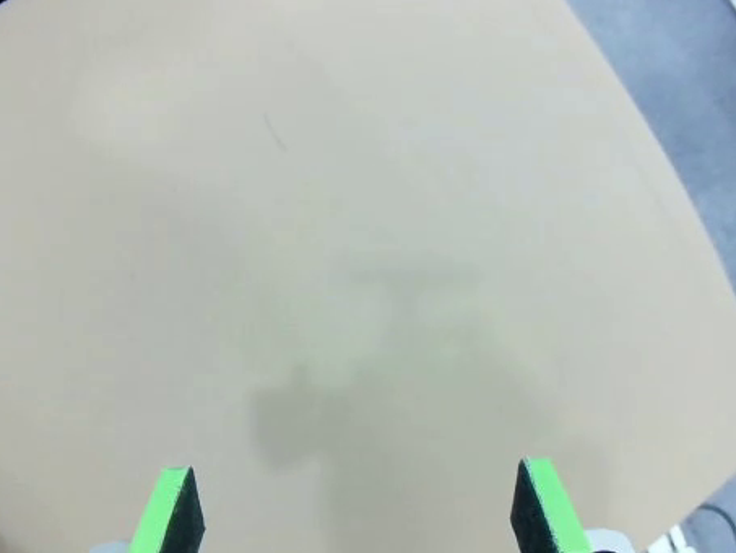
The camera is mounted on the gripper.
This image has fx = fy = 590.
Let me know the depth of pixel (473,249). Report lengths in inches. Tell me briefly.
Along the camera's viewing axis, pixel (473,249) is 14.9 inches out.
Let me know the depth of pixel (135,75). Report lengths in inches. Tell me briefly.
Along the camera's viewing axis, pixel (135,75) is 14.5 inches out.
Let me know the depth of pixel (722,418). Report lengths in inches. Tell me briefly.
Along the camera's viewing axis, pixel (722,418) is 15.0 inches out.
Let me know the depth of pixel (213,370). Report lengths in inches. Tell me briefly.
Along the camera's viewing axis, pixel (213,370) is 13.6 inches out.
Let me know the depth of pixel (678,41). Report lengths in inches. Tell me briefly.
Along the camera's viewing axis, pixel (678,41) is 59.2 inches out.
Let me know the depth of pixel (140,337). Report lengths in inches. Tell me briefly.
Along the camera's viewing axis, pixel (140,337) is 13.5 inches out.
